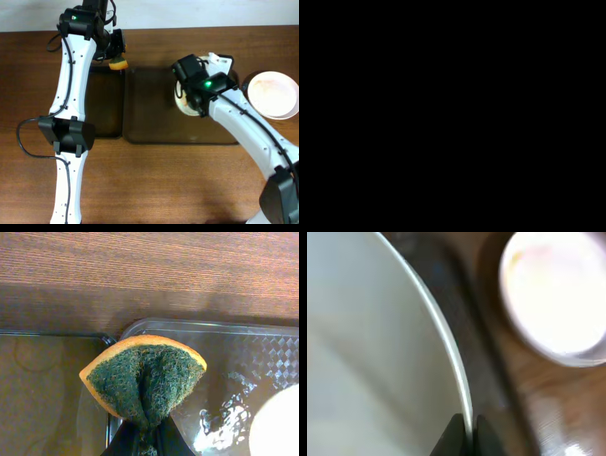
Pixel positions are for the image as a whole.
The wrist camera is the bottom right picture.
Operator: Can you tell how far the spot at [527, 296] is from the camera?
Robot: I'd estimate 32.4 cm.
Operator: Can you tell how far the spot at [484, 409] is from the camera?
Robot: I'd estimate 28.4 cm.
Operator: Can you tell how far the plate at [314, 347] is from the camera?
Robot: I'd estimate 11.5 cm.
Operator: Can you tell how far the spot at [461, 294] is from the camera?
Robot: I'd estimate 30.4 cm.
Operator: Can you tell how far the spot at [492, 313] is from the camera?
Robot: I'd estimate 31.0 cm.
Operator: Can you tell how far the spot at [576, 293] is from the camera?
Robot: I'd estimate 34.9 cm.
